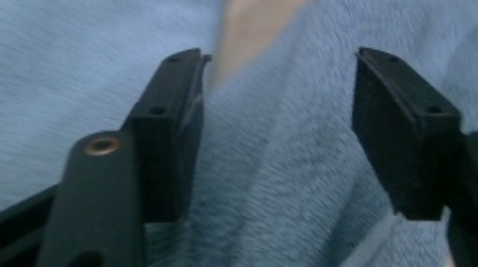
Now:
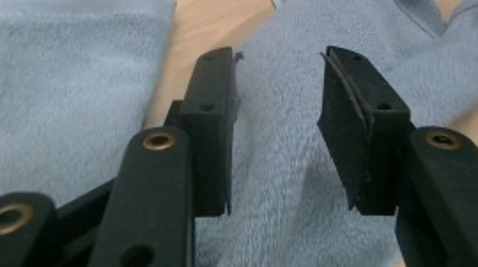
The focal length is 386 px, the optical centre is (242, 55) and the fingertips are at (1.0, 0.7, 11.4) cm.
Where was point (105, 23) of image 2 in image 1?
out of view
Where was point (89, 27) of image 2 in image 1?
out of view
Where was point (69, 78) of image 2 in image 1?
[121, 29]
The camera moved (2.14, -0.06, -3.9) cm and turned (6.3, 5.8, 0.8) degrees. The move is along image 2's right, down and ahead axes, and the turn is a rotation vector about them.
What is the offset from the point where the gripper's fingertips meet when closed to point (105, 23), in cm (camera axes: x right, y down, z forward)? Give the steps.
Same point in image 1: out of view, so can't triangulate
Depth by eye ≈ 23.0 cm
Right of the camera = (x − centre x) × depth ÷ focal length = (105 − 242) × 23.0 ÷ 386 = -8.2 cm
Down from the camera = (y − centre y) × depth ÷ focal length = (23 − 55) × 23.0 ÷ 386 = -1.9 cm
Offset = (right, down, depth) − fingertips = (-8.2, -1.9, 23.0) − (1.0, 0.7, 11.4) = (-9.2, -2.6, 11.6) cm
Between the fingers? no
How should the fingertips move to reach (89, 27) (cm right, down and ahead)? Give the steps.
Same point in image 1: out of view, so can't triangulate
Depth by eye ≈ 22.4 cm
Right of the camera = (x − centre x) × depth ÷ focal length = (89 − 242) × 22.4 ÷ 386 = -8.9 cm
Down from the camera = (y − centre y) × depth ÷ focal length = (27 − 55) × 22.4 ÷ 386 = -1.6 cm
Offset = (right, down, depth) − fingertips = (-8.9, -1.6, 22.4) − (1.0, 0.7, 11.4) = (-9.9, -2.3, 11.0) cm
Between the fingers? no
